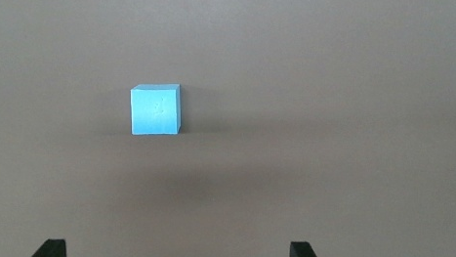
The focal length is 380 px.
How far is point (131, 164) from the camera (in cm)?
56.6
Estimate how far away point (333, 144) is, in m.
0.553
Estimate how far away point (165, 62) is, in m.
0.539
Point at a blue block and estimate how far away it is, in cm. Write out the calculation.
Location: (155, 102)
Edge pixels: (131, 109), (180, 109)
Apparent size = 180 − 131 = 49 px
Actual size ≈ 6.3 cm
Depth = focal length × actual size ÷ apparent size = 380 × 6.3 ÷ 49 = 48.9 cm
